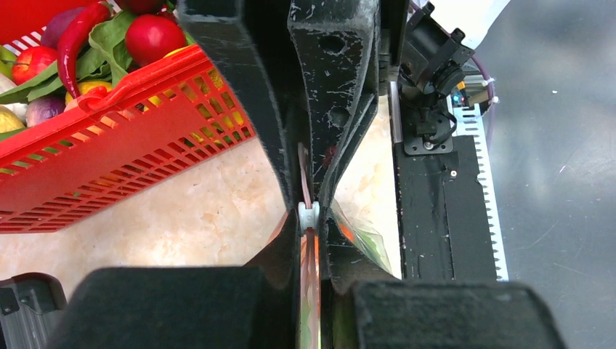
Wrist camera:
**Looking at this photo, what's the depth of the surface at (186, 206)?**
about 479 millimeters

**Looking at this photo, what's the depth of the surface at (399, 23)?**
about 117 millimeters

**Looking at this photo, what's the depth of the surface at (317, 75)?**
about 93 millimeters

